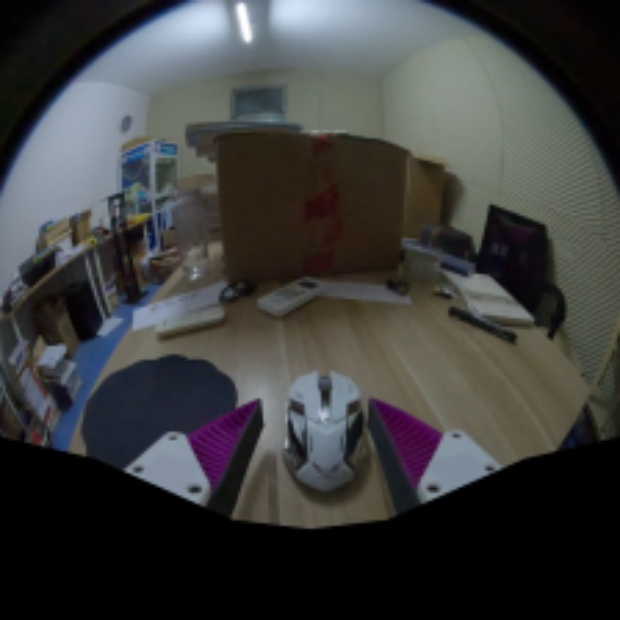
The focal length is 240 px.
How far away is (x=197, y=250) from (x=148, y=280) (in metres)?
2.55

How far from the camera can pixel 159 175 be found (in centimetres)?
252.1

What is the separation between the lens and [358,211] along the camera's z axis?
48.0 centimetres

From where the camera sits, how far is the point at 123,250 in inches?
74.80

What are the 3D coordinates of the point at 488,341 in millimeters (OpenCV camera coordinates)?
(293, 54, 316)

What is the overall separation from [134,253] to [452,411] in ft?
10.65

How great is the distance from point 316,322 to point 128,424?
0.993 feet

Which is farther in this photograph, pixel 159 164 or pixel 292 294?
pixel 159 164

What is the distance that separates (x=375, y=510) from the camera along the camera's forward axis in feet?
0.43

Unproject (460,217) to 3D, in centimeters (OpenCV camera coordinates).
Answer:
(138.6, -84.8, 179.5)

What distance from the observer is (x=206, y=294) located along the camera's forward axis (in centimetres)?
46.2

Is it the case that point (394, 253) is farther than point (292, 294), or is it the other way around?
point (394, 253)

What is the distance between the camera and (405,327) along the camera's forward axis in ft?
1.17

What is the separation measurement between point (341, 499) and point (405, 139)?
3.56 meters

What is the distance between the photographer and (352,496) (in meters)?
0.15

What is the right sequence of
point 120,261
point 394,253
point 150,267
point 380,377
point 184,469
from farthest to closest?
point 150,267 > point 120,261 > point 394,253 > point 380,377 > point 184,469

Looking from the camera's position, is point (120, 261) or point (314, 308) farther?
point (120, 261)

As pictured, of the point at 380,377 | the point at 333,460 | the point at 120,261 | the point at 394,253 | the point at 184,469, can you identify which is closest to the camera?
the point at 184,469

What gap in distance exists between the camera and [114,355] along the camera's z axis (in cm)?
28.2

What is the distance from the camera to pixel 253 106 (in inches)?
104.20

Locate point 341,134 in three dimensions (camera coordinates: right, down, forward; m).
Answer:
(0.064, -0.355, 0.394)

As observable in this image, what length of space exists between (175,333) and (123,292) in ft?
8.88

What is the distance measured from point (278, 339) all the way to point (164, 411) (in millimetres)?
182
